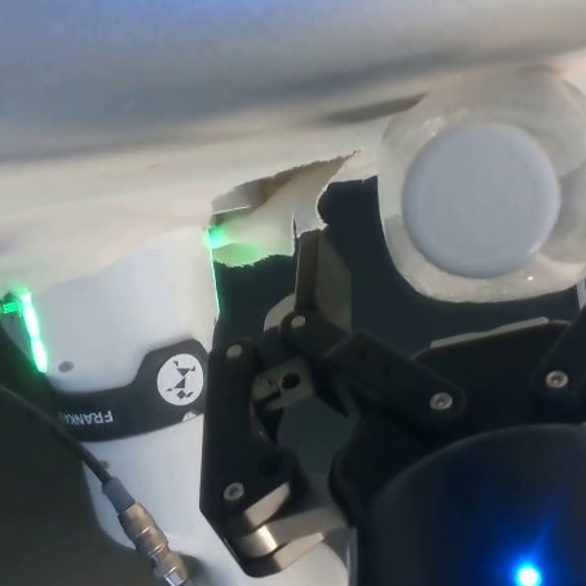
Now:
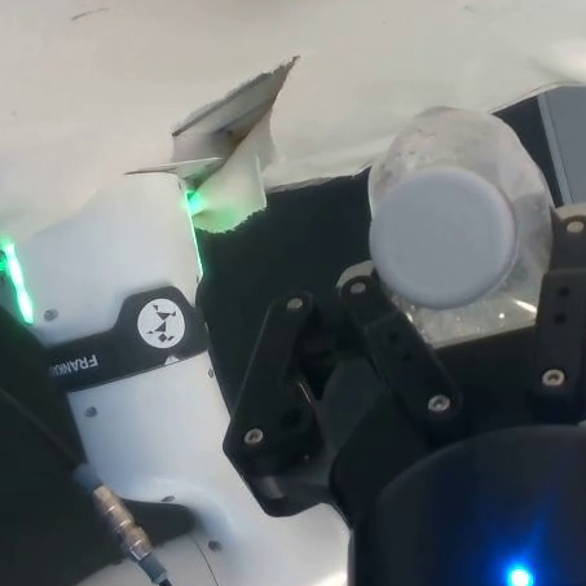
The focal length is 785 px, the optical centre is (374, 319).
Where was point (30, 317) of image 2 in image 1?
[44, 367]
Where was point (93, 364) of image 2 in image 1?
[108, 419]
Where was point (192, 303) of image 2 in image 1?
[210, 353]
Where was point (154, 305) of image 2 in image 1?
[175, 361]
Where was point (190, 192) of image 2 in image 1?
[212, 227]
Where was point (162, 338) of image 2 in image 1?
[181, 395]
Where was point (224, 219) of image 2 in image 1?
[244, 255]
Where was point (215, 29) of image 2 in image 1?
[287, 154]
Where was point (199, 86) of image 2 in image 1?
[251, 174]
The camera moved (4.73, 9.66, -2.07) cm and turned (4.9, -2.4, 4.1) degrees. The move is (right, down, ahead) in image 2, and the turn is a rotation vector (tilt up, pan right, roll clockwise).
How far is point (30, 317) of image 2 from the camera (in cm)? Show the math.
Match in image 1: (44, 367)
Lens distortion: small
Without the rotation = (44, 367) rotated by (-4.9, 2.4, -4.1) degrees = (86, 456)
Shift in y = 456 - 317 = 139 px
Pixels from centre = 456 - 319 = 137 px
Depth = (focal length · move down - pixels from centre · move ahead) / shift = (785 · 9.66 - 137 · (-2.07)) / 139 = (7583.1 - (-283.59)) / 139 = 7866.69 / 139 = 56.6 cm
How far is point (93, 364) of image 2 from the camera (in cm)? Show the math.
Match in image 1: (108, 419)
Lens distortion: small
Without the rotation = (108, 419) rotated by (-4.9, 2.4, -4.1) degrees = (151, 504)
Shift in y = 504 - 364 = 140 px
Pixels from centre = 504 - 319 = 185 px
Depth = (focal length · move down - pixels from centre · move ahead) / shift = (785 · 9.66 - 185 · (-2.07)) / 140 = (7583.1 - (-382.95)) / 140 = 7966.05 / 140 = 56.9 cm
